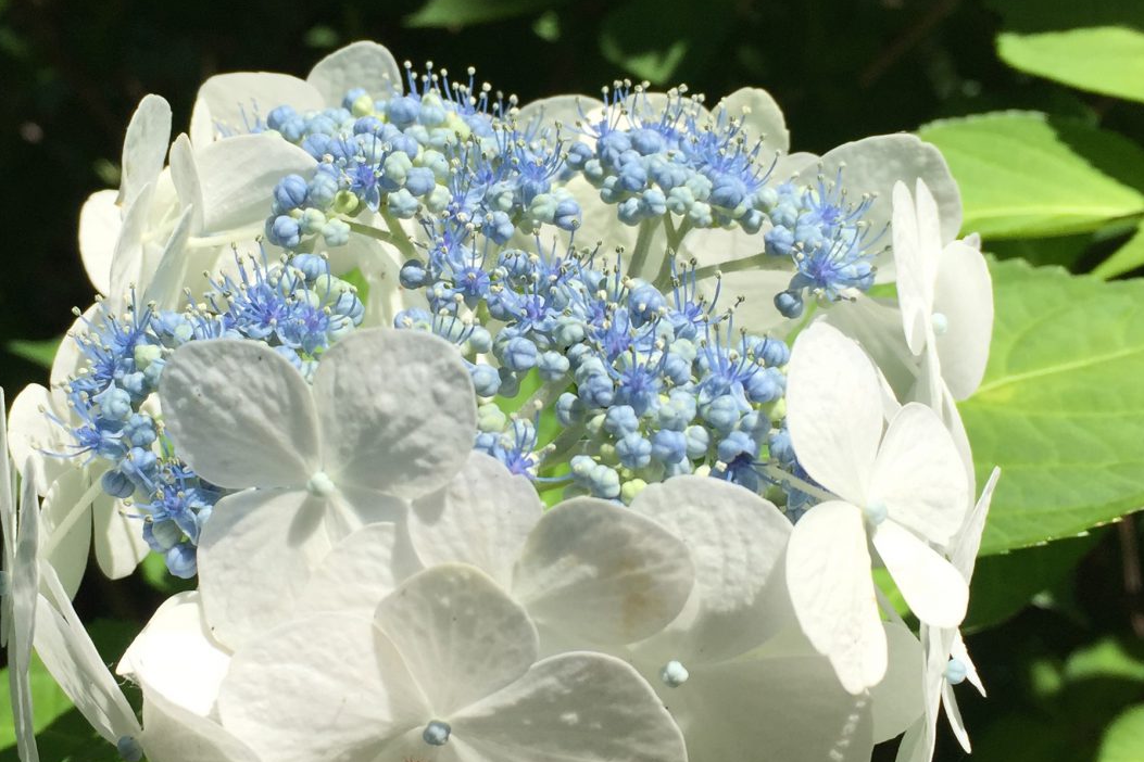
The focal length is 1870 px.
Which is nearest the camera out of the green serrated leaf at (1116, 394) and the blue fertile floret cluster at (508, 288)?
blue fertile floret cluster
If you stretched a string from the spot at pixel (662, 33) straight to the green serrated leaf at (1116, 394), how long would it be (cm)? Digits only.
14.6
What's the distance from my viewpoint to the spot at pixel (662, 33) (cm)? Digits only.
40.6
